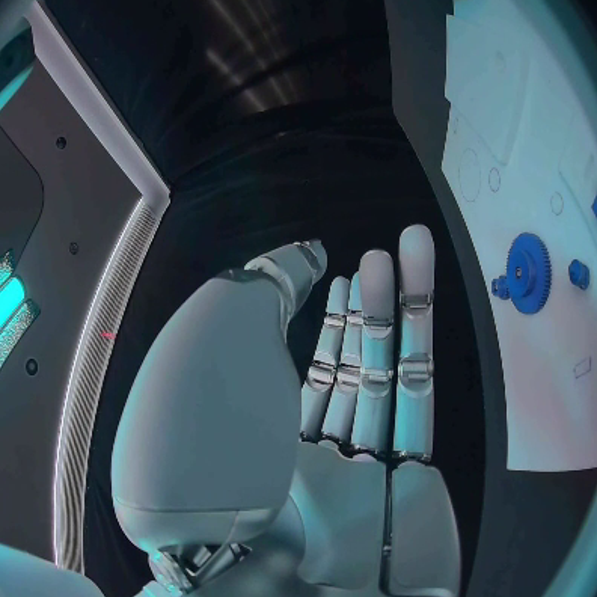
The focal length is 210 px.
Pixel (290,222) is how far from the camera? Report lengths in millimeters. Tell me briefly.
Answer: 889 mm or so.
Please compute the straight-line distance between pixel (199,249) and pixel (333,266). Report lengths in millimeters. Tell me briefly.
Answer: The distance is about 759 mm.
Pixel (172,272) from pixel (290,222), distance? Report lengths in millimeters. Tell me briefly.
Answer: Best guess: 762 mm.
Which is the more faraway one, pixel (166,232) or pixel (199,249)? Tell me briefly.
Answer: Probably pixel (166,232).
